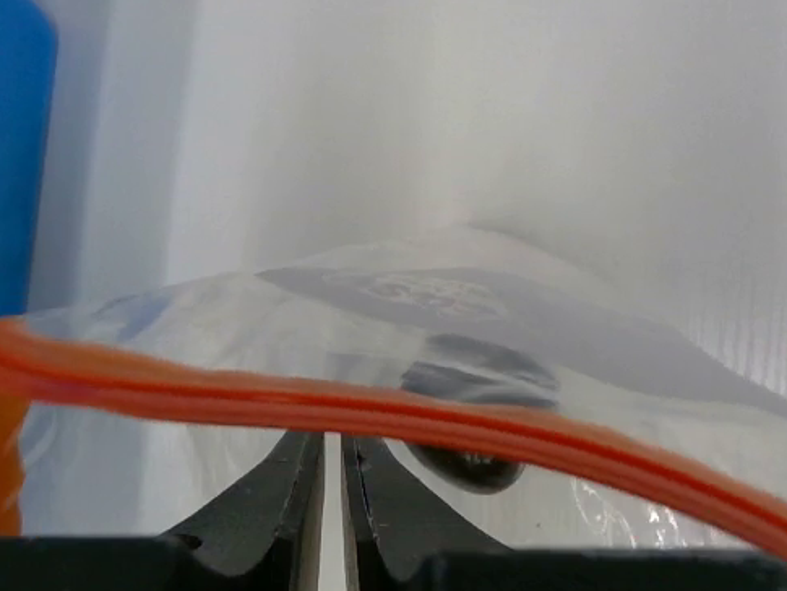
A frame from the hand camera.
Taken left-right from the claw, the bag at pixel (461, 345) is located 5.6 cm to the right.
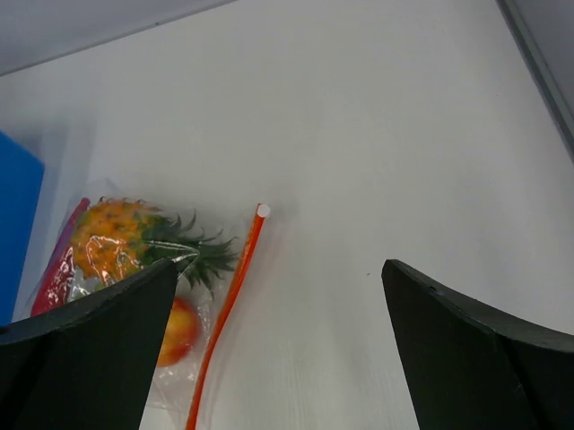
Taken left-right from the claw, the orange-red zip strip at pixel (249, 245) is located 4.0 cm to the left.
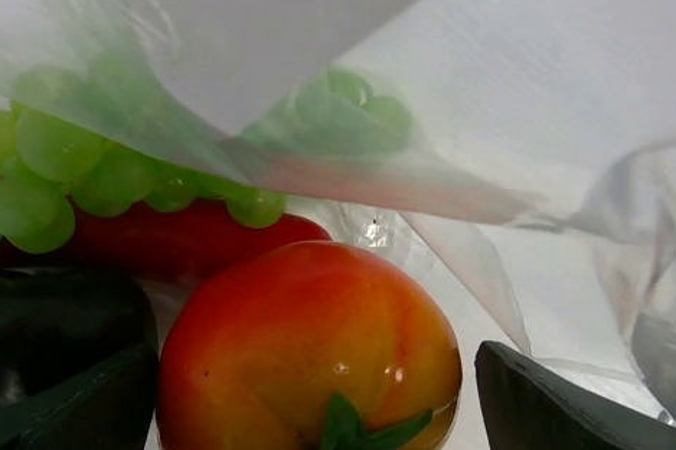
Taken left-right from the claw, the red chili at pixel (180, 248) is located 4.0 cm to the left.
